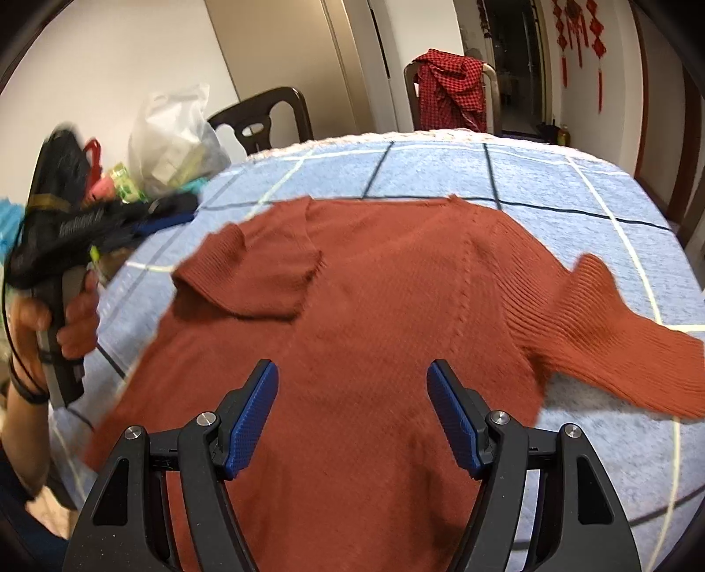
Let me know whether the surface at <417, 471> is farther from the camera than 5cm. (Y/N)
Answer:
Y
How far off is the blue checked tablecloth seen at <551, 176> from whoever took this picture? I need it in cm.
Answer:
approx. 27.6cm
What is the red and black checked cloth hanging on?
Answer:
The back of a chair
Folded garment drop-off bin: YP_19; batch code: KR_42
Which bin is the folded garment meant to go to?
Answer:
YP_19
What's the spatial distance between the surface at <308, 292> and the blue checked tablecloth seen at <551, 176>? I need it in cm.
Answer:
approx. 36.1cm
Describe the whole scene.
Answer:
A rust-red knit sweater is spread out on a table with a blue cloth patterned with dark and pale lines, and one of its sleeves is folded inward. A hand on the left holds a black device, near a white plastic bag. Behind the table are chairs, one draped with a red checked cloth, and red decorations hang on the wall.
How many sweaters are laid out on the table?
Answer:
One
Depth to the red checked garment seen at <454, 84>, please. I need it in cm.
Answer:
approx. 74.9cm
